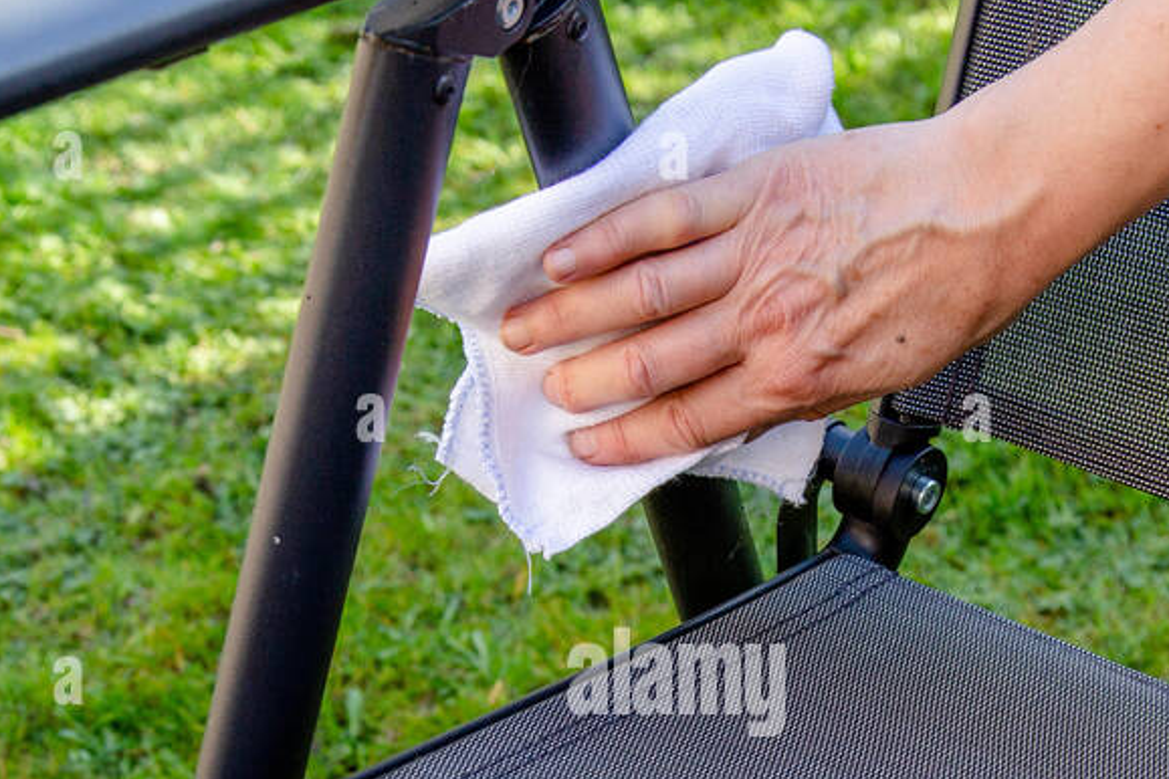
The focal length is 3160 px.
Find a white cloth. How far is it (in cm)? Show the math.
Pixel: (509, 275)
Edge pixels: (493, 501), (788, 33)
Apparent size = √((788 - 493)² + (501 - 33)²) = 553 px
True size ≈ 17.0 cm
Distance from the camera = focal length · true size / apparent size = 3160 · 17.0 / 553 = 97.1 cm
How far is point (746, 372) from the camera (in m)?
0.967
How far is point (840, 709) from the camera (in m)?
1.015
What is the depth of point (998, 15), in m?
1.094
